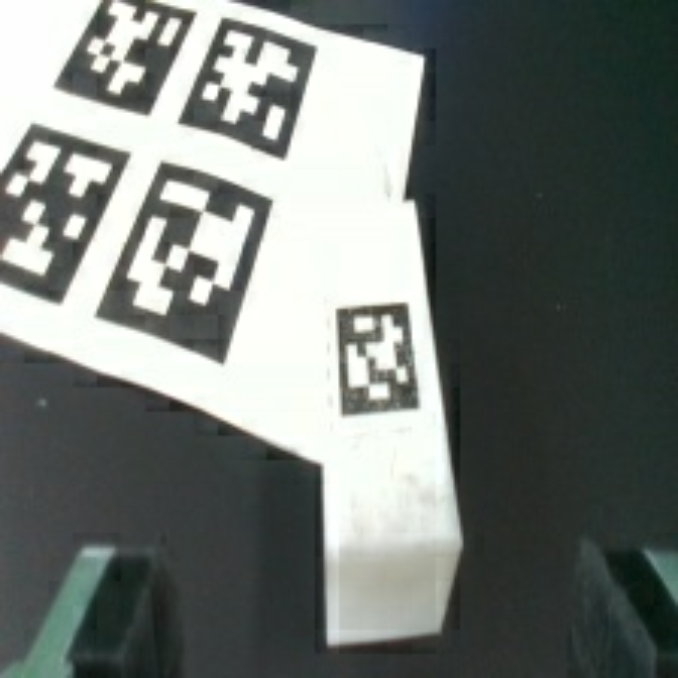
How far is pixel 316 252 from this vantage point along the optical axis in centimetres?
17.7

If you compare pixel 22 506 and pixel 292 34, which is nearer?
pixel 22 506

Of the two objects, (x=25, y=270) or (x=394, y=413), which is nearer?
(x=394, y=413)

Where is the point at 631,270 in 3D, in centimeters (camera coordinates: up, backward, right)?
(1.3, -17.6, 10.5)

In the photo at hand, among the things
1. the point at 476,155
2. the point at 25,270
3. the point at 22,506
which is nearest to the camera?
the point at 22,506

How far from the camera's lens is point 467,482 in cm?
14.4

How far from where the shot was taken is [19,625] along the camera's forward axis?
5.01 inches

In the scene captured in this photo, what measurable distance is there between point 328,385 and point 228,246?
0.074 m

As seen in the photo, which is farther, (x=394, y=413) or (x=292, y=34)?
(x=292, y=34)

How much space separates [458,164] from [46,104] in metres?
0.178

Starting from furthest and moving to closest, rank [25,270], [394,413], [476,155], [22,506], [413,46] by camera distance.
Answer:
[413,46] → [476,155] → [25,270] → [22,506] → [394,413]

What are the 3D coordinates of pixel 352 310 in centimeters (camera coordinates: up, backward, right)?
(0.4, -13.0, 0.2)

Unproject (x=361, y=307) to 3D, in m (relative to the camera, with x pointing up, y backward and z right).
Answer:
(0.004, -0.131, 0.005)

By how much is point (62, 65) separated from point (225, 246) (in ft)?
0.352

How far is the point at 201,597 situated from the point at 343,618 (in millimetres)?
40

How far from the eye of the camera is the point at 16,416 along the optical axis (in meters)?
0.151

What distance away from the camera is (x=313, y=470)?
0.475 feet

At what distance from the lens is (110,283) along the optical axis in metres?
0.171

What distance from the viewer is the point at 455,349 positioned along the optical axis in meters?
0.162

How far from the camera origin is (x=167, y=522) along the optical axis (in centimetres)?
13.9

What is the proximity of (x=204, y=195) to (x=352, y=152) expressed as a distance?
6.0 centimetres

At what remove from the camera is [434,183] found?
193 millimetres

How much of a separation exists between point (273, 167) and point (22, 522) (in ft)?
0.359
